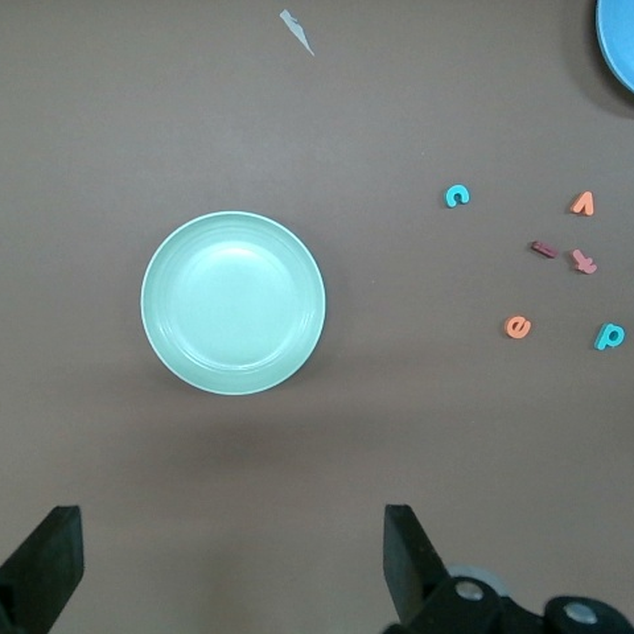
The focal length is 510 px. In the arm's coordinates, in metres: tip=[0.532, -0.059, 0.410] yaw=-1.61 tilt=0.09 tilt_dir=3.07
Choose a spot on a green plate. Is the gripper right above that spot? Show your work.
Green plate: pixel (231, 303)
Spot straight below the gripper: (258, 314)
Offset right in the picture ≈ -0.030 m
Offset up in the picture ≈ 0.013 m
Picture right, in the arm's axes = (cos(yaw), sin(yaw)) = (cos(-1.61), sin(-1.61)) = (-0.039, -0.999)
Picture up, in the arm's axes = (-sin(yaw), cos(yaw)) = (0.999, -0.039)
Move = offset right × picture right + offset up × picture up = -0.030 × (-0.039, -0.999) + 0.013 × (0.999, -0.039) = (0.014, 0.029) m
Goal = tip + move = (0.532, -0.059) + (0.014, 0.029) = (0.546, -0.030) m
Length of the move = √(0.014² + 0.029²) = 0.032 m
Lined up (within 0.02 m)? 0.032 ≥ 0.02, so no
